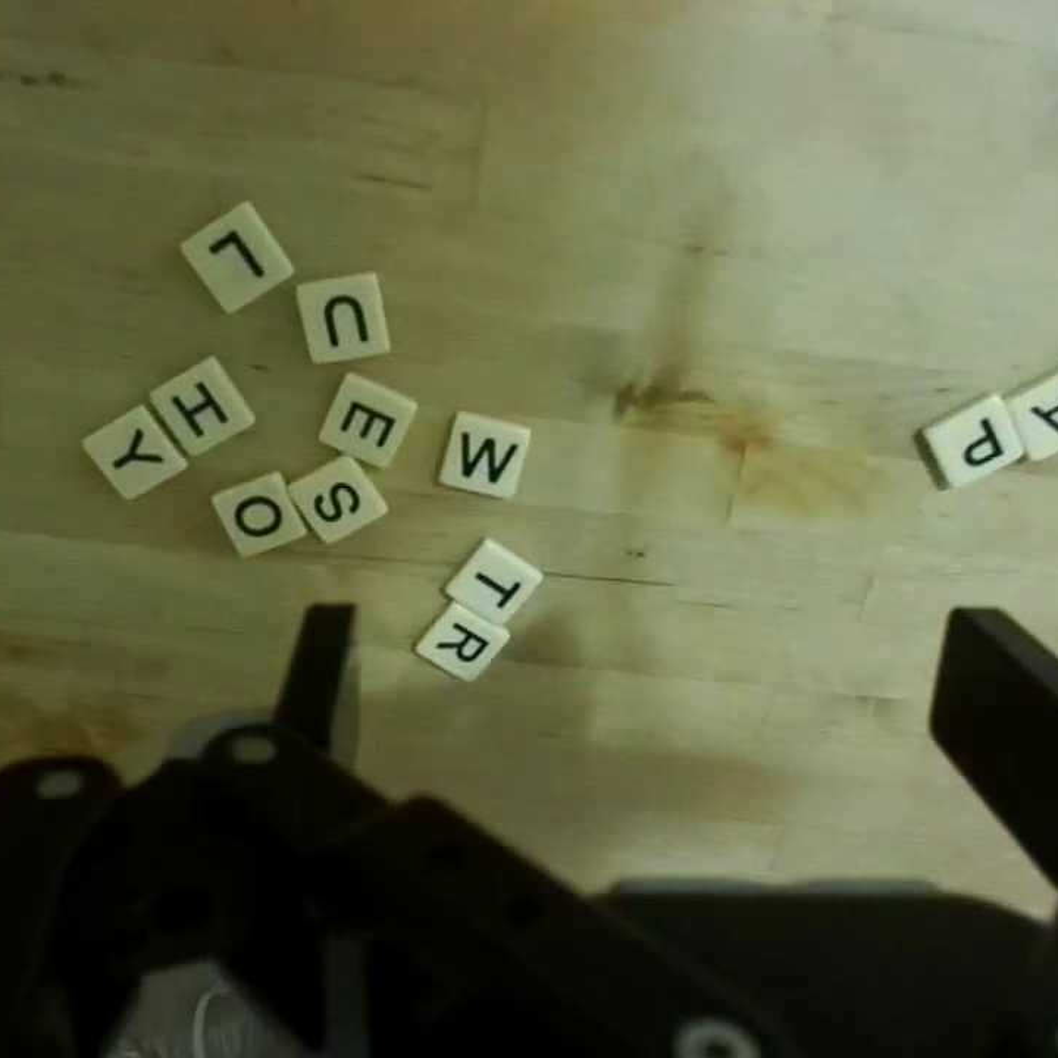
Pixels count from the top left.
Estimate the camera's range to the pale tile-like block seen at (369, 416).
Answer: I'd estimate 10.1 in.
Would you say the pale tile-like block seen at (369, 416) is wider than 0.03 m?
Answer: no
